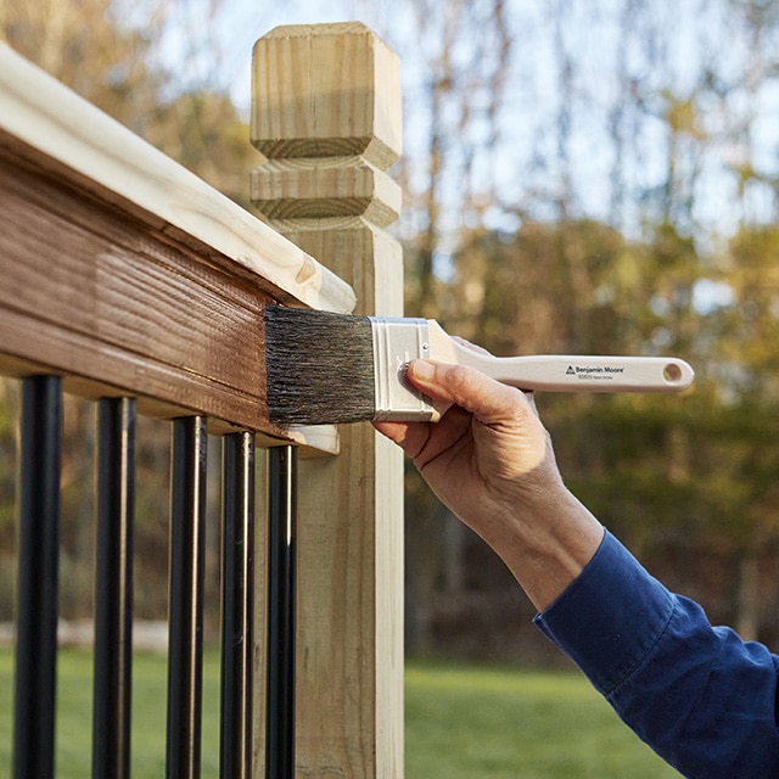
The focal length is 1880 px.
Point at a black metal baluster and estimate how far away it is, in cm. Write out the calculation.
Position in the image: (39, 577)
Opposite edges: (35, 778), (43, 376)
Apparent span = √((43 - 35)² + (778 - 376)²) = 402 px
Actual span ≈ 18.4 cm
Depth = focal length × actual span / apparent span = 1880 × 18.4 / 402 = 86.0 cm
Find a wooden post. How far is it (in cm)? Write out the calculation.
Position in the image: (356, 486)
Opposite edges: (325, 29), (356, 772)
Apparent span = √((356 - 325)² + (772 - 29)²) = 744 px
Actual span ≈ 50.0 cm
Depth = focal length × actual span / apparent span = 1880 × 50.0 / 744 = 126.3 cm
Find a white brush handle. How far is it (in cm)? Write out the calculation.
Position in the image: (570, 370)
Opposite edges: (431, 356), (691, 380)
Apparent span = √((691 - 431)² + (380 - 356)²) = 261 px
Actual span ≈ 16.7 cm
Depth = focal length × actual span / apparent span = 1880 × 16.7 / 261 = 120.3 cm
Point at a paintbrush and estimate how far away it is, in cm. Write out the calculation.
Position in the image: (382, 357)
Opposite edges: (265, 360), (693, 375)
Apparent span = √((693 - 265)² + (375 - 360)²) = 428 px
Actual span ≈ 26.0 cm
Depth = focal length × actual span / apparent span = 1880 × 26.0 / 428 = 114.2 cm
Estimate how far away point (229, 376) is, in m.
1.031
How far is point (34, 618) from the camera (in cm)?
85.9
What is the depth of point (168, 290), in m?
0.951
